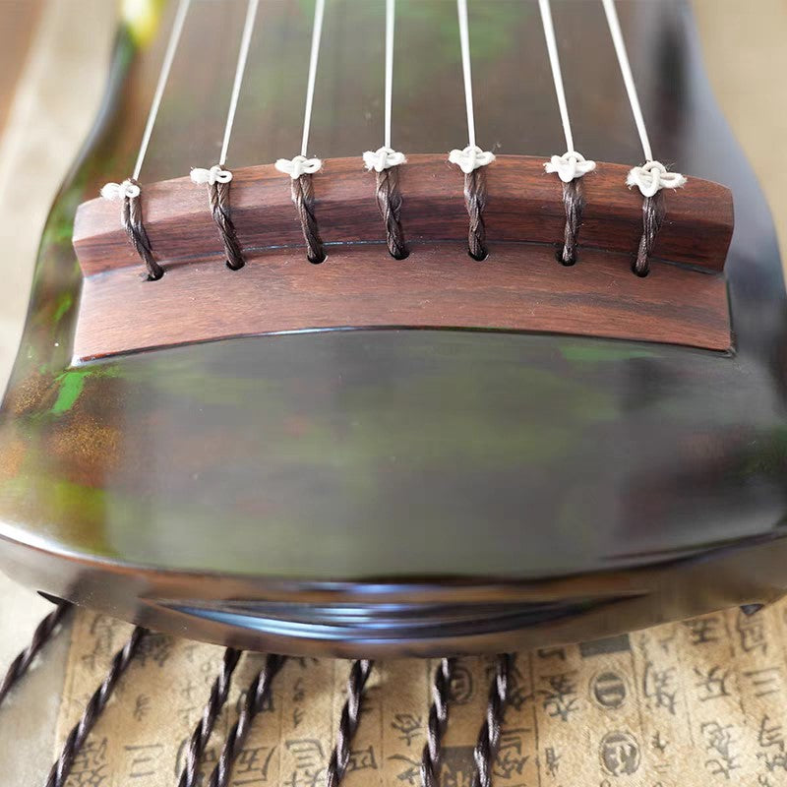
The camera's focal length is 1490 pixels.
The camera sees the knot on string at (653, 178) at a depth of thirty-five centimetres.
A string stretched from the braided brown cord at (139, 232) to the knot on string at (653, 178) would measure twelve centimetres.
